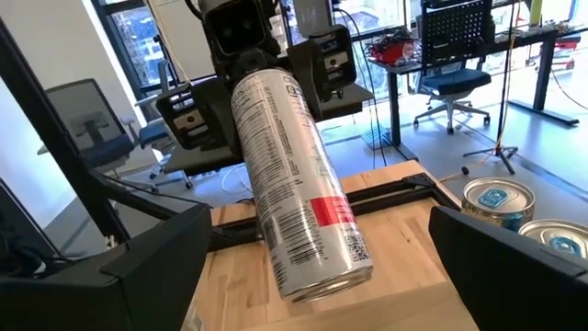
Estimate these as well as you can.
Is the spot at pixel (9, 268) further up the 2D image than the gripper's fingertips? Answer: no
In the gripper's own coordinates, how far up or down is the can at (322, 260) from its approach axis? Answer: down: 1.8 inches
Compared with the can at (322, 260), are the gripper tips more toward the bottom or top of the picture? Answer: top
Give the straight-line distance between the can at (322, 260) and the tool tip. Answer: 2.3 inches
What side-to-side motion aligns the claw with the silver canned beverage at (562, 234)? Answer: right: 6.7 inches
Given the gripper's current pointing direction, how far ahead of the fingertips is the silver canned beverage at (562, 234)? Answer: 3.1 inches
